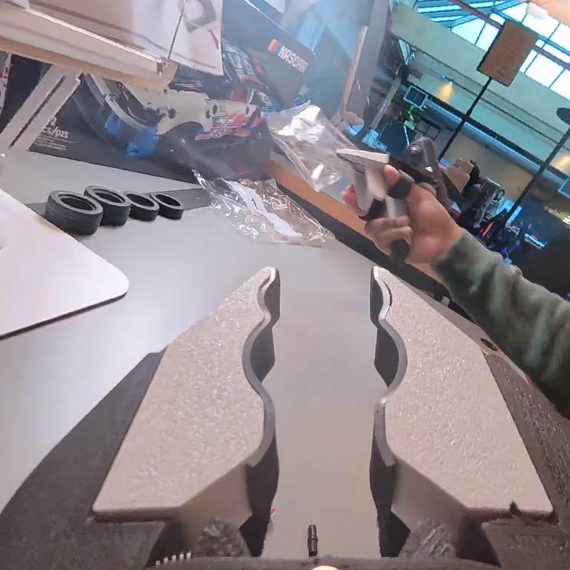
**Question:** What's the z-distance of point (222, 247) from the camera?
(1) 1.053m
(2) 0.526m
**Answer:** (2)

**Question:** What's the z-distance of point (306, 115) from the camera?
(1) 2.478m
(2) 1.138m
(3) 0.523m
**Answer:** (3)

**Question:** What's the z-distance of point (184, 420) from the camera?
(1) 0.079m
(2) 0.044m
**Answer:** (1)

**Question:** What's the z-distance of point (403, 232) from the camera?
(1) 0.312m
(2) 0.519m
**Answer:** (2)

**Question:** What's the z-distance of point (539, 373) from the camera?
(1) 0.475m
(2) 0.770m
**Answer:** (1)

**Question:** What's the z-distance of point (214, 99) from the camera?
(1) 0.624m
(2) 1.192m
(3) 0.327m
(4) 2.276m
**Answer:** (1)

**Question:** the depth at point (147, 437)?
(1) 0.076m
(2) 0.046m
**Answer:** (1)

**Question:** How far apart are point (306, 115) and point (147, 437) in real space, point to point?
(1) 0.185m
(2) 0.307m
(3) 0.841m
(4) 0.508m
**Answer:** (4)

